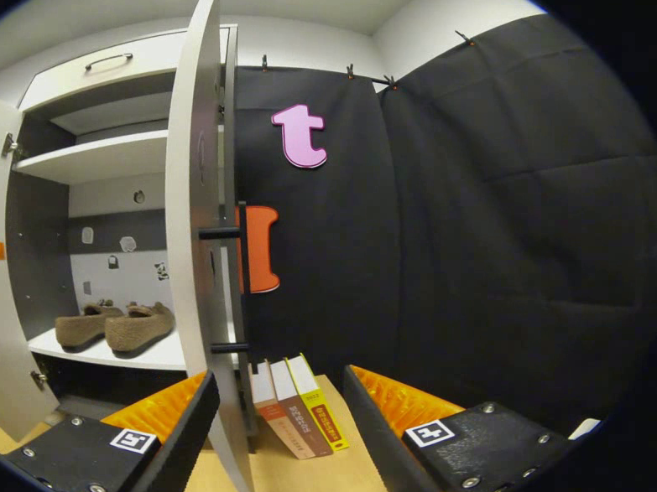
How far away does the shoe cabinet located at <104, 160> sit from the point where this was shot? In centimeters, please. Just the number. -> 40.0
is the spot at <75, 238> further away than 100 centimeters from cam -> Nope
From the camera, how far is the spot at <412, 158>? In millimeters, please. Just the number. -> 969
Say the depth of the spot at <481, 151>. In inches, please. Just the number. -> 27.8
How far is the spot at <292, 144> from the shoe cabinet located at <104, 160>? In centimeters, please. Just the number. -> 61.0
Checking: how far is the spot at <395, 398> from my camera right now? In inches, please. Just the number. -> 4.2
